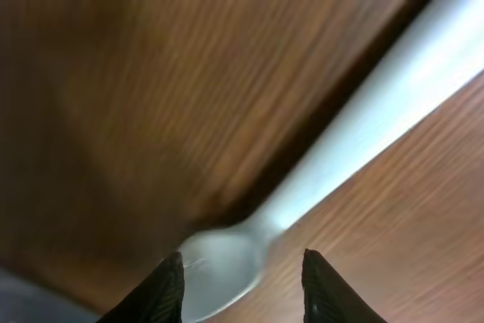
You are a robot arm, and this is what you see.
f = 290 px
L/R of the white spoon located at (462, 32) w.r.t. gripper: right
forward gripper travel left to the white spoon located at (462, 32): 0.8 centimetres
